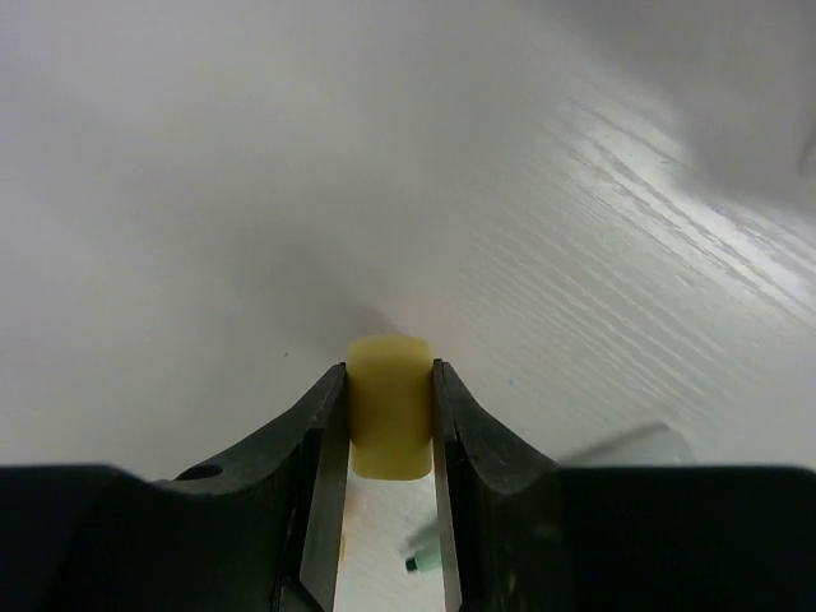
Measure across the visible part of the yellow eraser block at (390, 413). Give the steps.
Real size ~ 3.9 cm
Opposite edges: (390, 334), (390, 480)
Apparent size = 480 - 334 = 146 px
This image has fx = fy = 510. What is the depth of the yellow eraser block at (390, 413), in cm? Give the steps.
Depth = focal length * real size / apparent size = 510 * 3.9 / 146 = 13.6 cm
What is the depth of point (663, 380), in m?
0.161
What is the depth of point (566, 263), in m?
0.158
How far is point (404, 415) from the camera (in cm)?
13.2
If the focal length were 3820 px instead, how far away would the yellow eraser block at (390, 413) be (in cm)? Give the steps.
Depth = focal length * real size / apparent size = 3820 * 3.9 / 146 = 102.0 cm
